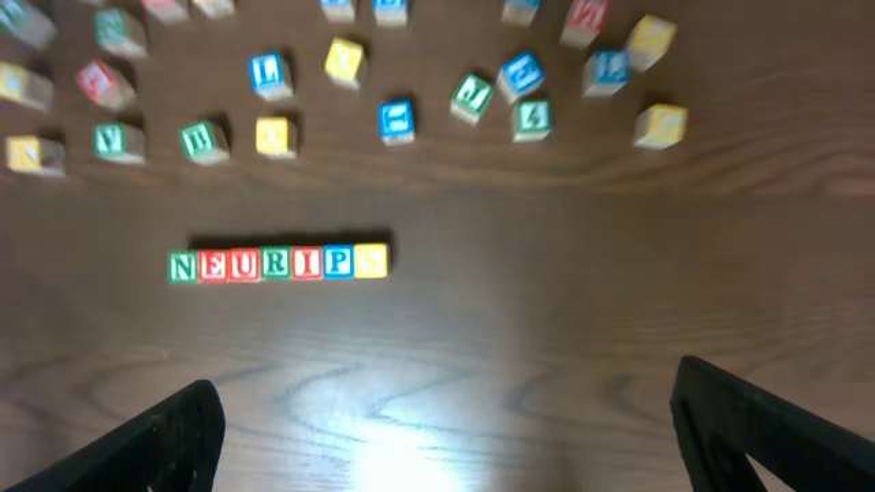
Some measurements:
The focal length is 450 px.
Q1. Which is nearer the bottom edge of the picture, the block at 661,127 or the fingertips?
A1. the fingertips

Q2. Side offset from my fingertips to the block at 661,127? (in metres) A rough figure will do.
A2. right: 0.21 meters

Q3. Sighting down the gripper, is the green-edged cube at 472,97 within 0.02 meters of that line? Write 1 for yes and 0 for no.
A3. 0

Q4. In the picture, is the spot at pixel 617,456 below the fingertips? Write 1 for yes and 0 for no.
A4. 1

